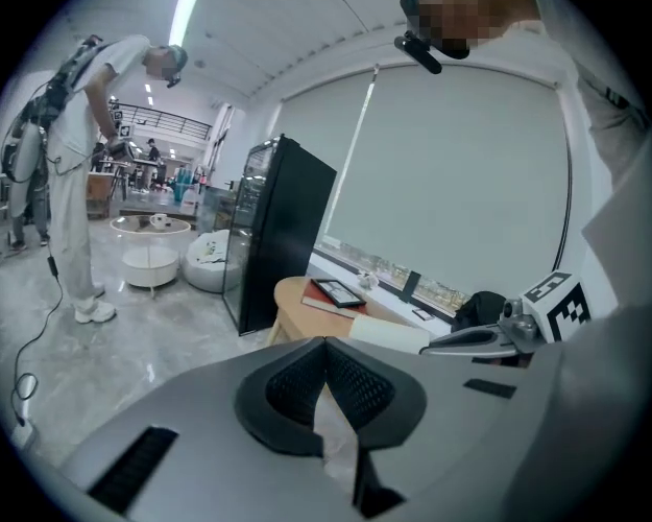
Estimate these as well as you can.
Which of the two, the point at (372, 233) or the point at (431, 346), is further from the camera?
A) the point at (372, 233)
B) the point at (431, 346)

A

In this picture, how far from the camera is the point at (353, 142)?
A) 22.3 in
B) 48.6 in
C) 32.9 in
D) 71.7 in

B

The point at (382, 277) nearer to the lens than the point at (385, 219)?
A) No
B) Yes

A

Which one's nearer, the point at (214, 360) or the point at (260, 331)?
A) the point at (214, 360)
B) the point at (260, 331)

A

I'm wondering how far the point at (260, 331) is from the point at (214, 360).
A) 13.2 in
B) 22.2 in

A

